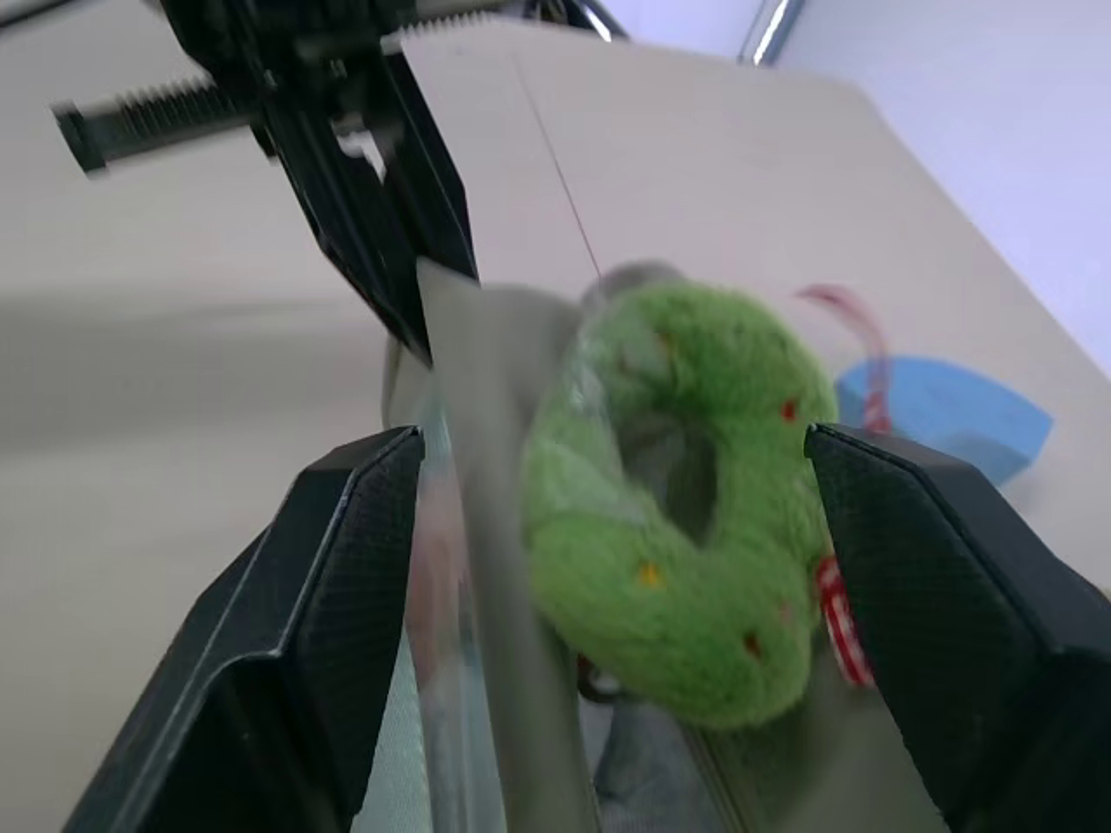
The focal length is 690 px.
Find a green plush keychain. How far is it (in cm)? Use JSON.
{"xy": [700, 620], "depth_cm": 10.1}
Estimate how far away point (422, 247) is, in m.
0.16
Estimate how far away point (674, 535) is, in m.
0.11
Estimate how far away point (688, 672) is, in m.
0.10
